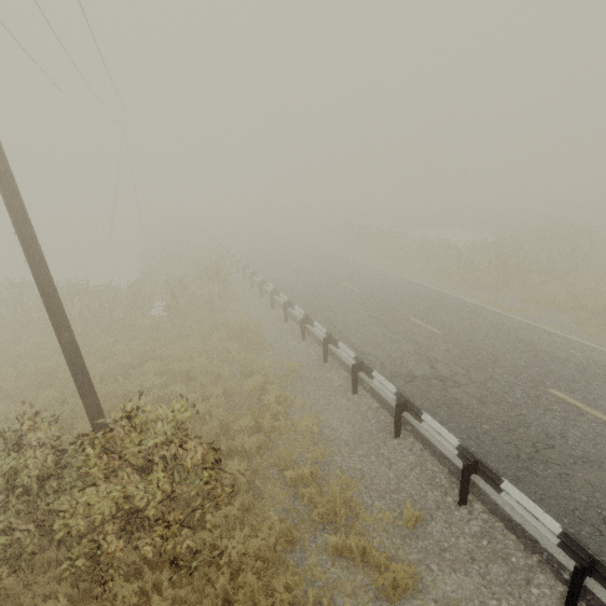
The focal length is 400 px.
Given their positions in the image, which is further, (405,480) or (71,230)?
(71,230)

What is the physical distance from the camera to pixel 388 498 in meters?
7.08

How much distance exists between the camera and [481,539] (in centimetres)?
622

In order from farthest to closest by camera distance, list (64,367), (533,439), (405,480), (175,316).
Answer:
(175,316) > (64,367) > (533,439) > (405,480)

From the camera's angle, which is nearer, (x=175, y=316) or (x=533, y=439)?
(x=533, y=439)

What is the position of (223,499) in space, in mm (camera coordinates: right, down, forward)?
(-1436, 3542, 6984)

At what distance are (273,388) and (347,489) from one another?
4.06m

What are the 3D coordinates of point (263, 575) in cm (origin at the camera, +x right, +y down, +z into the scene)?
(-56, 384, 545)

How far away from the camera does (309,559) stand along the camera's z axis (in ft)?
19.6

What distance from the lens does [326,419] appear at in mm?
9468

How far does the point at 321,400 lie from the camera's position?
33.7ft

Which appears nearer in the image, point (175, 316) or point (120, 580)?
point (120, 580)

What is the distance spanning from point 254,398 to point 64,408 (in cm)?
467

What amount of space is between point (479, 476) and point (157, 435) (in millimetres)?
5733

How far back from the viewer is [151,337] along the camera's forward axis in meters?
14.8

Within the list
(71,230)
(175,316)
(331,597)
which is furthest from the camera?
(71,230)

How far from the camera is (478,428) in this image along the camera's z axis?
8.61m

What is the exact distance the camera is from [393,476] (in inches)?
298

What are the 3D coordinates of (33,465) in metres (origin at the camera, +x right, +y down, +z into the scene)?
(-3.97, 2.39, 5.58)

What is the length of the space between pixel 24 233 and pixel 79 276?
27720 mm

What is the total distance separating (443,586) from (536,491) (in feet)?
8.40

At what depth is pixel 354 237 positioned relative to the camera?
106 feet
